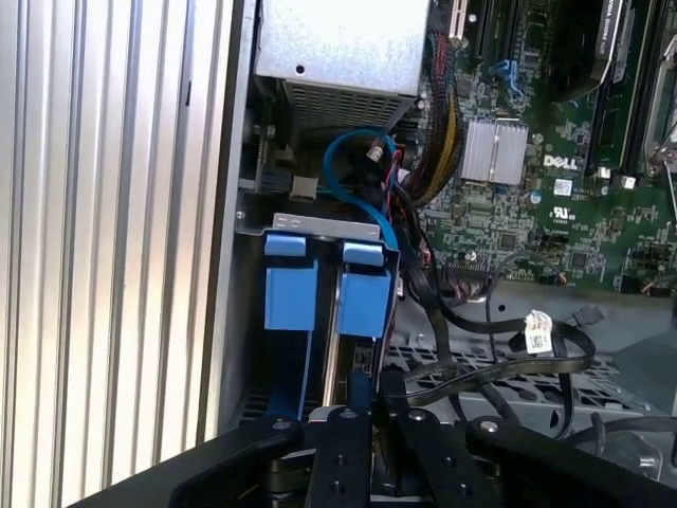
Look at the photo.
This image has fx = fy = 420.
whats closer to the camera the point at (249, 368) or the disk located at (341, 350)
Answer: the disk located at (341, 350)
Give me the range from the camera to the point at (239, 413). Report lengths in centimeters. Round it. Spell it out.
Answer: twenty-four centimetres
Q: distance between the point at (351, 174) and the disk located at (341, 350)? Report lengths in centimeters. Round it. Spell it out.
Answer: eleven centimetres
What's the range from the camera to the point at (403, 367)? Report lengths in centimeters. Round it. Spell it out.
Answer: twenty-eight centimetres
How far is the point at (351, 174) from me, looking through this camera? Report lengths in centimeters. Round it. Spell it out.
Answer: twenty-five centimetres
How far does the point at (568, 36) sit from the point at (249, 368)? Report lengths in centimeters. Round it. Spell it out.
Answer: twenty-nine centimetres
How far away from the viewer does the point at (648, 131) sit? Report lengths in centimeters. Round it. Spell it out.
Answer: thirty centimetres
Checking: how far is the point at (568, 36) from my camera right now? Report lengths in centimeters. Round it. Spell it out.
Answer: twenty-six centimetres
